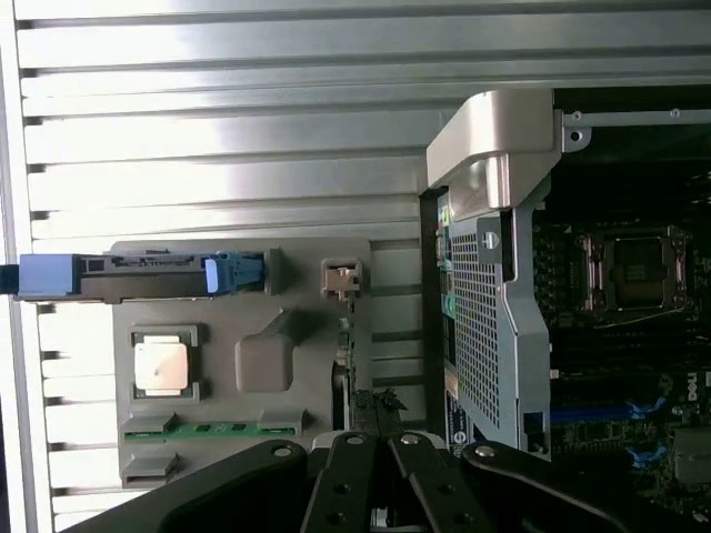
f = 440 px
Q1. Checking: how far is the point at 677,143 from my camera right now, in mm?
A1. Roughly 303 mm.

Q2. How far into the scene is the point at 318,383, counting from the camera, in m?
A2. Depth: 0.375 m.

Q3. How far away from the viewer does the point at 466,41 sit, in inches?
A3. I'd estimate 14.8 in.

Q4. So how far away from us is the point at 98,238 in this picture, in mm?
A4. Around 373 mm.

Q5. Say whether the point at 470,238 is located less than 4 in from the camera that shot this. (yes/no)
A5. No

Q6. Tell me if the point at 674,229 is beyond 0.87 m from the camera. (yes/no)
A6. No

